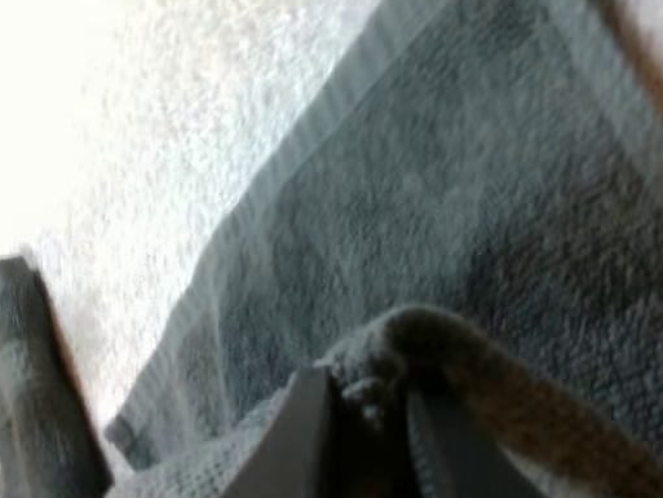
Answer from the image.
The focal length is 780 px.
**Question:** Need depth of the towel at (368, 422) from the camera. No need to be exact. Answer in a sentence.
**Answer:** It's roughly 10 cm from the lens.

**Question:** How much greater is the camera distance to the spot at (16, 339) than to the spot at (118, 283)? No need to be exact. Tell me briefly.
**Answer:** Looks like 6 cm.

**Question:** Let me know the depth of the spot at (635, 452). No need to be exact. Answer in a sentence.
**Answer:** It's about 14 cm away.

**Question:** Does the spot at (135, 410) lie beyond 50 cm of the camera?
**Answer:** nope

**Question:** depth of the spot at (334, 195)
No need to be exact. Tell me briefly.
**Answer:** Approximately 22 cm.

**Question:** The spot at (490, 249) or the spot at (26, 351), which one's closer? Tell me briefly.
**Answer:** The spot at (490, 249), I think.

